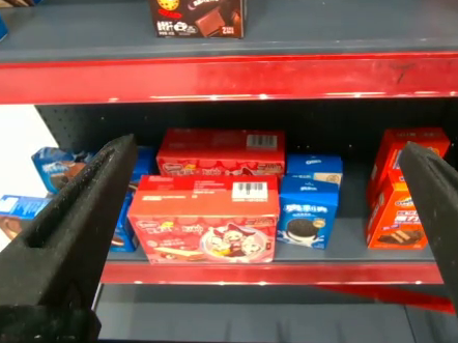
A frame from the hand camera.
- the red box located at (203, 218) real-world length: 23.6 cm
- camera depth of the orange box located at (394, 230): 59.8 cm
- 3D dist the brown biscuit box located at (196, 4) to the orange box located at (394, 230): 49.8 cm
